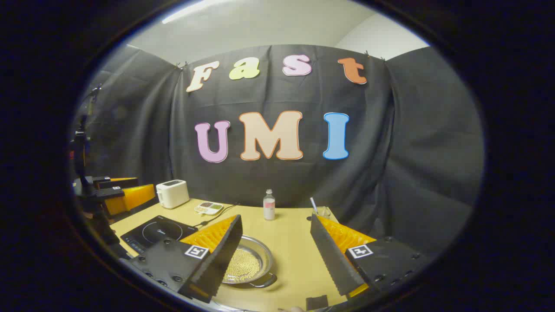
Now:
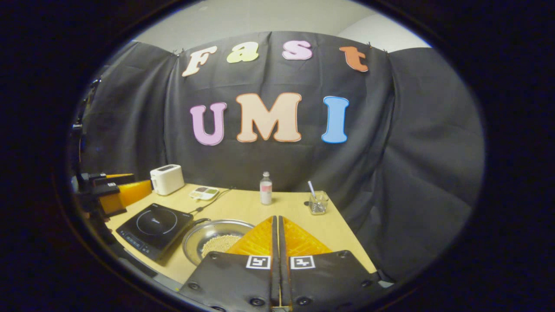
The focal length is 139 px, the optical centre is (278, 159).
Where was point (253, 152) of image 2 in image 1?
[256, 170]
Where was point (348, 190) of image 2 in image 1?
[351, 204]
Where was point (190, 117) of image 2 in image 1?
[195, 134]
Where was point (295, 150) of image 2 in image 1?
[297, 168]
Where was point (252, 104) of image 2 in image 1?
[255, 123]
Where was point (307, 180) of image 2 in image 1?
[309, 196]
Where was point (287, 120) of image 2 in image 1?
[289, 138]
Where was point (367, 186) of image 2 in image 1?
[370, 199]
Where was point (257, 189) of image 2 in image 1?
[261, 205]
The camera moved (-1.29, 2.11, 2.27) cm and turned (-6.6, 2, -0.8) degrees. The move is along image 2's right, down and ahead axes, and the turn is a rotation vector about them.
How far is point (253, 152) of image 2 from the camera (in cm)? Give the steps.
Same point in image 1: (256, 170)
Lens distortion: small
With the camera's turn undone = (256, 170) rotated by (6.6, -2, 0.8) degrees = (251, 154)
Parallax in x = 251 - 253 = -2 px, too small to triangulate
Estimated depth ≈ 83.0 cm
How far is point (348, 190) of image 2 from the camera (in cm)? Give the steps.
Same point in image 1: (351, 204)
Lens distortion: too large to triangulate
Estimated depth ≈ 82.9 cm
